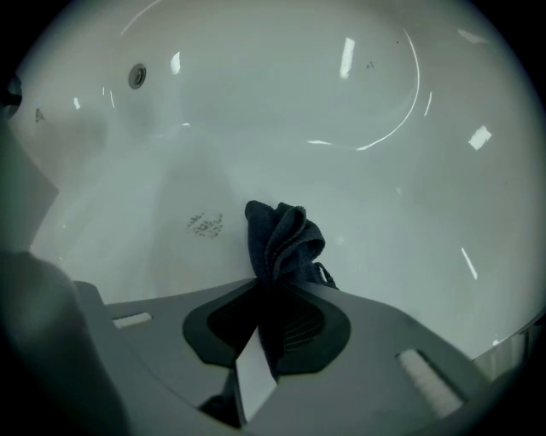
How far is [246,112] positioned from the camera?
220mm

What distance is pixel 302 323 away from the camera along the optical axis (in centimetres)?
7.0

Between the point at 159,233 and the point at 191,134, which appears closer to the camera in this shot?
the point at 159,233

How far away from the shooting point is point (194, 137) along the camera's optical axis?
225 mm

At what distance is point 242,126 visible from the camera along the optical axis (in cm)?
23.2

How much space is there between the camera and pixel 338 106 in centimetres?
19.3

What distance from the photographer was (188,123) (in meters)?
0.23

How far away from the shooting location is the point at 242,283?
0.09m

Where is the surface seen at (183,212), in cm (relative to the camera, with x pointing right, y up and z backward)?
(-11.8, 0.4, -15.2)

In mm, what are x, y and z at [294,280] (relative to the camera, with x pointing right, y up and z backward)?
(17, -52, -94)

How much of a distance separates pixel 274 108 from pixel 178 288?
0.32 metres

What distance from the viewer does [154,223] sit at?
137 millimetres

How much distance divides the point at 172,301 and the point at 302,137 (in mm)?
300

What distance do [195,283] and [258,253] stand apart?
7.2 cm

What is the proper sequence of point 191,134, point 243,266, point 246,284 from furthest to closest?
1. point 191,134
2. point 243,266
3. point 246,284

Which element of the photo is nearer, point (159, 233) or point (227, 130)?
point (159, 233)

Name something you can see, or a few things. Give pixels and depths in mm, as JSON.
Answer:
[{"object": "dark cloth", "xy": [282, 234], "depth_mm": 110}]

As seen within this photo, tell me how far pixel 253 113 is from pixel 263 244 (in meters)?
0.26
